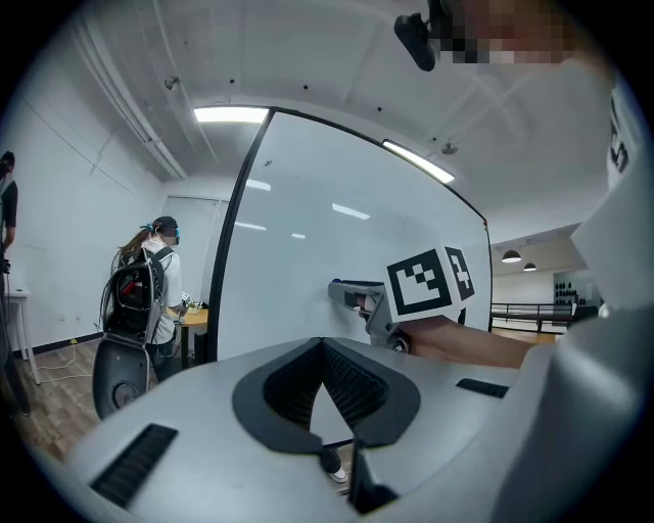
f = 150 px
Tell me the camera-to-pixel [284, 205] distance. 29.5 centimeters
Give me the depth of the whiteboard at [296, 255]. 29.2 centimeters
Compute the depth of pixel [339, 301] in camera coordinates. 22.2 centimeters
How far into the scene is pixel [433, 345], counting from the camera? 13.1 centimeters
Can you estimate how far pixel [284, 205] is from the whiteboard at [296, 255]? 10.5 centimeters
